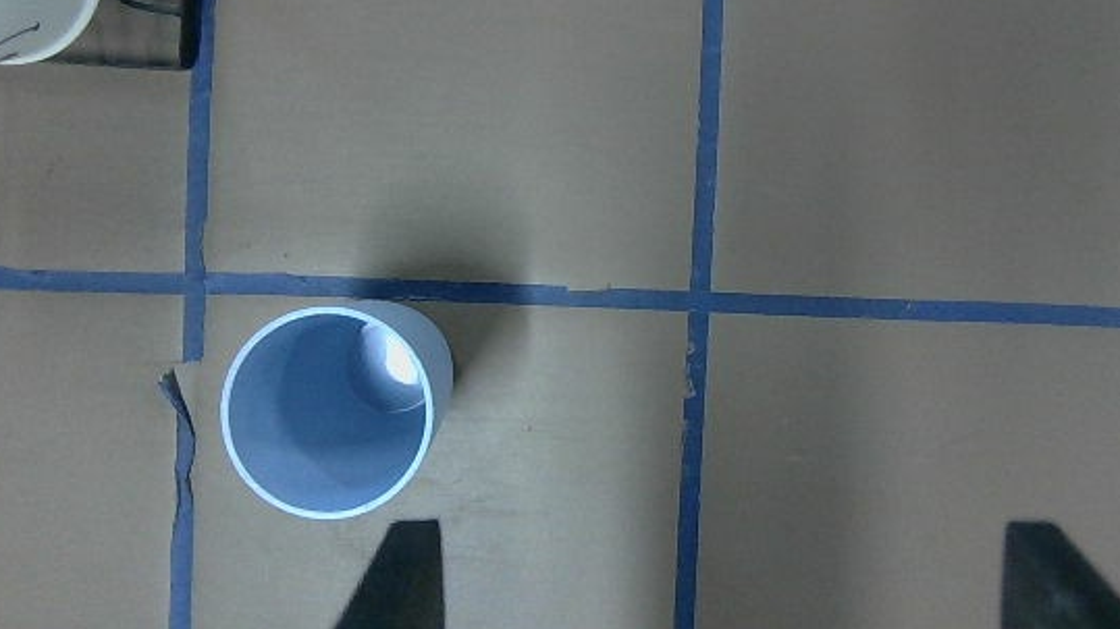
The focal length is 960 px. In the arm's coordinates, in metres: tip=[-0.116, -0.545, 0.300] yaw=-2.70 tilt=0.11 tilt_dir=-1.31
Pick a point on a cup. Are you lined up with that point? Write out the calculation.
Cup: pixel (339, 412)
Where the gripper would land: (655, 320)
Error right in the image ≈ -0.148 m
Error up in the image ≈ -0.039 m
Image right, in the arm's axes = (cos(yaw), sin(yaw)) = (cos(-2.70), sin(-2.70)) = (-0.904, -0.427)
Image up, in the arm's axes = (-sin(yaw), cos(yaw)) = (0.427, -0.904)
Move = error right × image right + error up × image up = -0.148 × (-0.904, -0.427) + (-0.039) × (0.427, -0.904) = (0.117, 0.098) m
New position = tip + move = (-0.116, -0.545) + (0.117, 0.098) = (0.001, -0.447) m
Distance to move = √(0.117² + 0.098²) = 0.153 m
Lined up (within 0.02 m)? 0.153 ≥ 0.02, so no
